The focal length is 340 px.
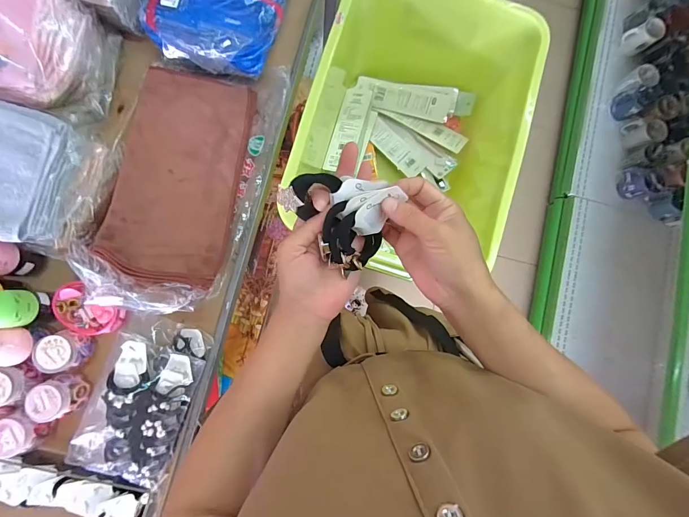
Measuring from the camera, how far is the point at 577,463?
18.3 cm

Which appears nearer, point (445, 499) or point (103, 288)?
point (445, 499)

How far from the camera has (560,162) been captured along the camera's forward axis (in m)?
1.359

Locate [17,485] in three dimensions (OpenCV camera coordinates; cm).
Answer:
(-46.1, 32.0, 48.2)

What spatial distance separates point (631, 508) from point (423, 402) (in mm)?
117

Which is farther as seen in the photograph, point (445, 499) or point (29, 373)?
point (29, 373)

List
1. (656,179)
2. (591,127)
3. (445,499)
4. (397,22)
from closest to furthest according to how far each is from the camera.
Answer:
(445,499), (397,22), (656,179), (591,127)

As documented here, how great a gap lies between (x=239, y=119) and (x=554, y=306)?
1.213 meters

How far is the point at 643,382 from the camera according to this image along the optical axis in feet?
3.895

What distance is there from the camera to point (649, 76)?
1211 mm

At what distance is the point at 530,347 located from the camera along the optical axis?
293 mm

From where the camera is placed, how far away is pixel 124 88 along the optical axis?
0.593 meters

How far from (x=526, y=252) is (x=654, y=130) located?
1.921 feet

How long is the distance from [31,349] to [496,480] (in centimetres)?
61.7

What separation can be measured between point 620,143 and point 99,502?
1744mm

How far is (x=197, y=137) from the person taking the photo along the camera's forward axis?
57.1 cm

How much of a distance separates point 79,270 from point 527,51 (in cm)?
85.2

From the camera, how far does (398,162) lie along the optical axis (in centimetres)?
85.8

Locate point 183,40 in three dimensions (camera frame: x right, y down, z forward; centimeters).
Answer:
(-25.4, -34.4, 54.0)

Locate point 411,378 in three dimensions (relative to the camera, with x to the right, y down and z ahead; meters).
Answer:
(0.056, 0.099, 0.283)

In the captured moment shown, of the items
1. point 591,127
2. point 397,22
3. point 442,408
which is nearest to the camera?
point 442,408

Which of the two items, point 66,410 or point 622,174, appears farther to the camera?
point 622,174

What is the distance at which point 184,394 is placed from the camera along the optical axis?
20.05 inches
